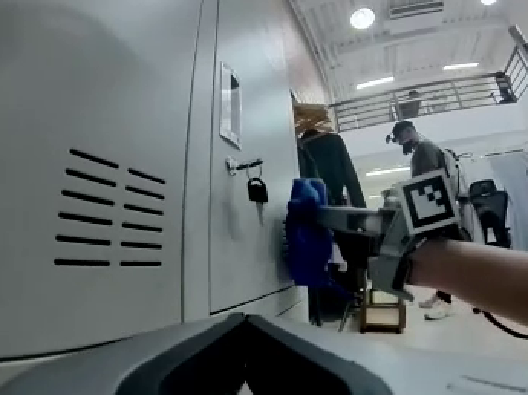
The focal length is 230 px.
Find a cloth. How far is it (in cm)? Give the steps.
Pixel: (305, 231)
Edges: (308, 179), (308, 285)
Size in pixels = 285 - 179 = 106 px
Physical size ≈ 15.4 cm
Distance from the camera = focal length · physical size / size in pixels = 230 · 15.4 / 106 = 33.4 cm
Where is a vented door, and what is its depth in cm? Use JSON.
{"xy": [107, 222], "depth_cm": 11.7}
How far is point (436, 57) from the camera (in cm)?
348.9
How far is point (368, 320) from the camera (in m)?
1.416
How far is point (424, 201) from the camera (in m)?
0.230
